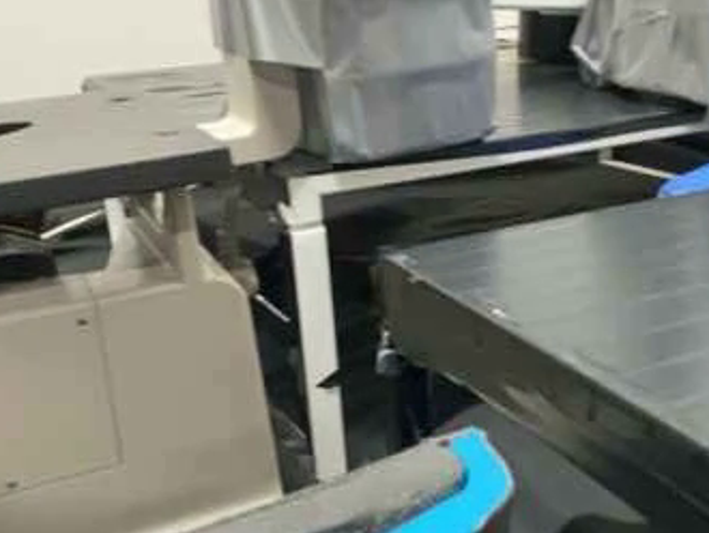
Operator: How far away from the viewer does the spot at (x=536, y=349) sit? (in inches) Roughly is fine.
Robot: 9 inches
Operator: How far away from the viewer does the spot at (x=87, y=349) sit? (in inches) Roughly is fine.
Robot: 15 inches
Operator: How far away from the viewer does the spot at (x=286, y=448) sit? (in inches) Roughly is fine.
Robot: 18 inches
Operator: How far away from the viewer does the spot at (x=108, y=525) sit? (in inches) Roughly is fine.
Robot: 15 inches
